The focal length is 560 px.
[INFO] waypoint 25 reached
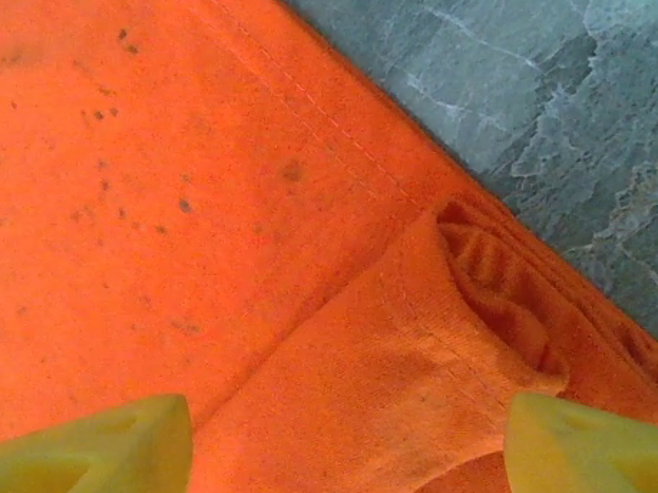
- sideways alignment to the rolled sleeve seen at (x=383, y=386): Right by 0.8 cm
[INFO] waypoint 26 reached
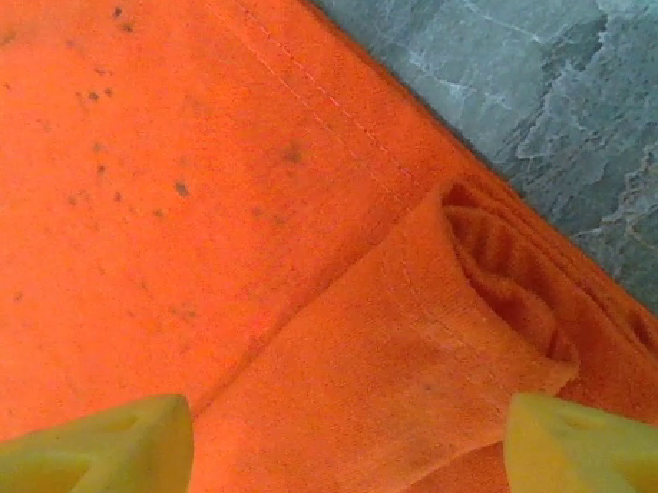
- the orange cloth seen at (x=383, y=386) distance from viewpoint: 11.9 cm
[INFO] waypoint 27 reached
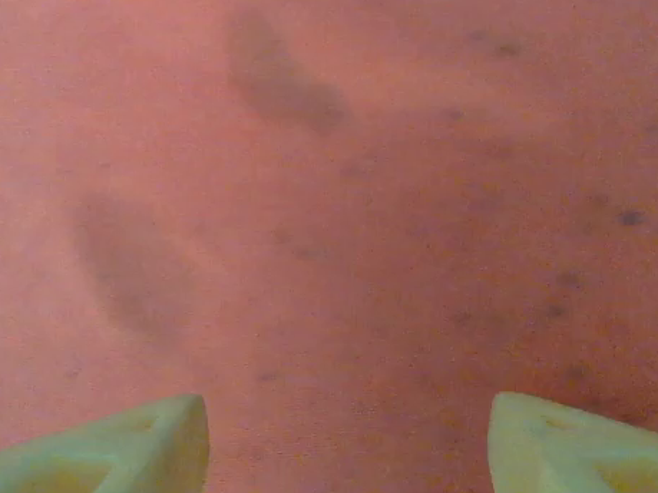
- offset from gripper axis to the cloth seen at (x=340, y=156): Left by 0.1 cm and up by 3.2 cm
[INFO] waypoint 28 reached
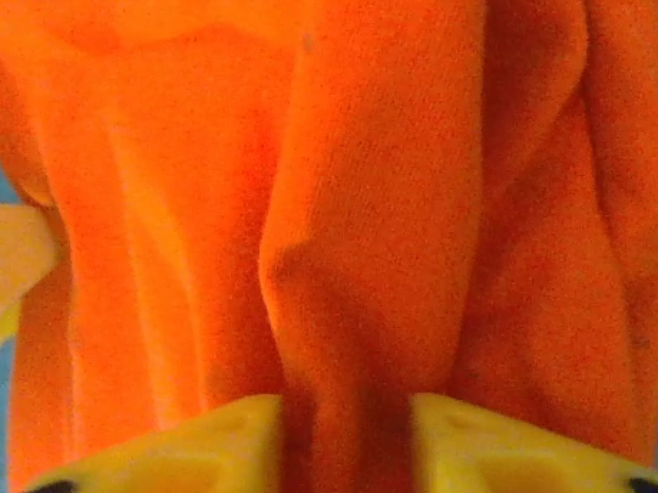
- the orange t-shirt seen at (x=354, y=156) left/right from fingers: Right by 0.1 cm
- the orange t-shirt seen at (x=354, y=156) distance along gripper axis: 1.4 cm
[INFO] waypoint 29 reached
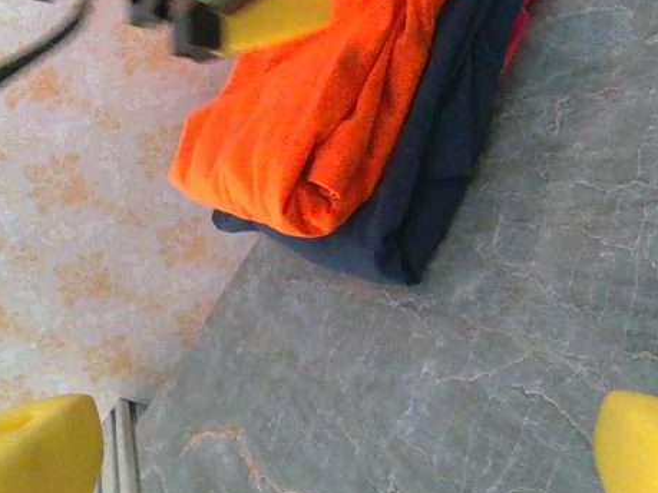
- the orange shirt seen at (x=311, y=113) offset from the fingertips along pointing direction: 20.9 cm
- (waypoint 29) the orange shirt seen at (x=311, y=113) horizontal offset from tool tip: Left by 1.8 cm
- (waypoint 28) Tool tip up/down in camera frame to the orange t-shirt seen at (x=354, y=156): Up
